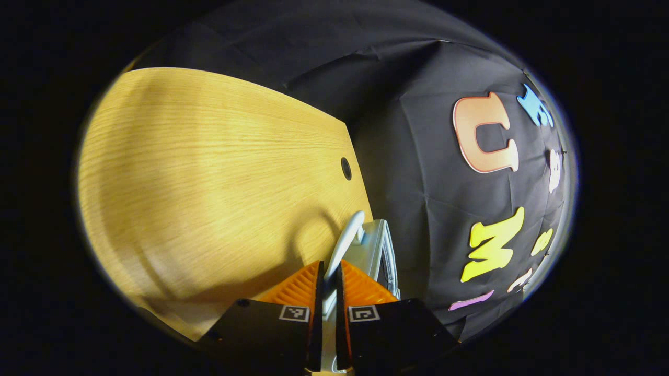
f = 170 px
Does the surface at (394, 128) or the surface at (270, 296) sit farther from the camera?
1) the surface at (394, 128)
2) the surface at (270, 296)
=> 1
Does the surface at (466, 178) or the surface at (311, 104) sit farther from the camera?
1) the surface at (466, 178)
2) the surface at (311, 104)
=> 2
the camera and the surface at (447, 123) less than 150 millimetres apart?
1) No
2) Yes
=> 1
Along the viewing direction, how far away is the surface at (372, 172)?
1) 688 millimetres
2) 1051 millimetres
3) 450 millimetres
=> 3
What's the depth of the surface at (367, 68) in this frame?
1) 233 millimetres
2) 747 millimetres
3) 506 millimetres
4) 343 millimetres
=> 4
